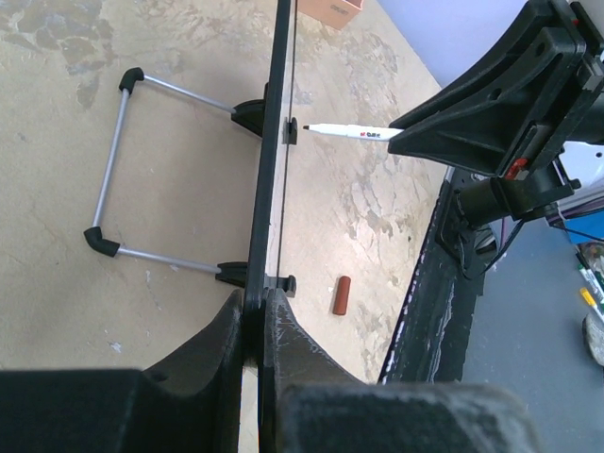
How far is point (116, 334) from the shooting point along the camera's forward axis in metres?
0.264

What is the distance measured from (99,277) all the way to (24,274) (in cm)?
4.5

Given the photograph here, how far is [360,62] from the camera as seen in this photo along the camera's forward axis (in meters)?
0.596

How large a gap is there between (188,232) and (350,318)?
0.188 meters

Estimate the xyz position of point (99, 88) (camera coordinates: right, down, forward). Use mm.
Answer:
(-161, -110, 314)

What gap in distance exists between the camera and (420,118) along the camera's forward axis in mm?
301

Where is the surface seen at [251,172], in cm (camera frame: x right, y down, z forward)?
(-4.9, -5.2, 39.1)

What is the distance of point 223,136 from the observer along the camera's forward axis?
0.381 meters

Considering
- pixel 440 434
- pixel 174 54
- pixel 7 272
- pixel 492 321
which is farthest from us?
pixel 492 321

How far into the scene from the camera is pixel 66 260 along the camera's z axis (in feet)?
0.849

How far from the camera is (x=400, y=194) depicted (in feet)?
1.803

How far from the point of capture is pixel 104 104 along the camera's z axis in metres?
0.312

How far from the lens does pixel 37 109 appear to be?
0.277 metres

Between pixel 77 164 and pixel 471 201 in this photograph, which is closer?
pixel 77 164

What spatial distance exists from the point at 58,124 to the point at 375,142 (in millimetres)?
382

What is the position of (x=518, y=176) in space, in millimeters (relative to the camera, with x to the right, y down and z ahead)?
(151, -35, 289)

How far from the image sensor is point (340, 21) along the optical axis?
1.877ft

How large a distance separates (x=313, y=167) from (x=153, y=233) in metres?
0.206

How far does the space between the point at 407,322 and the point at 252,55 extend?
0.346 m

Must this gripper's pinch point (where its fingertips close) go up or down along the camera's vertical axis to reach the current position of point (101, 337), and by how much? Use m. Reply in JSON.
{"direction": "down", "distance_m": 0.046}

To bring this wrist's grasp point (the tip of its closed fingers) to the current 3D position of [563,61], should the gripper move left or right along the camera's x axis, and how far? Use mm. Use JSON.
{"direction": "right", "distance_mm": 158}

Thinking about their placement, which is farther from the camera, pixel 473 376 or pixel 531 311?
pixel 531 311

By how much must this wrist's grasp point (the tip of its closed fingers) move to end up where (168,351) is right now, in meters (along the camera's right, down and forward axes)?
(-0.081, 0.063, 0.137)

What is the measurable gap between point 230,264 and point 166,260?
5.3cm

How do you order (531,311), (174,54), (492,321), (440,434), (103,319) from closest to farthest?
1. (440,434)
2. (103,319)
3. (174,54)
4. (492,321)
5. (531,311)

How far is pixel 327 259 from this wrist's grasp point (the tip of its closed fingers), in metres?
0.274
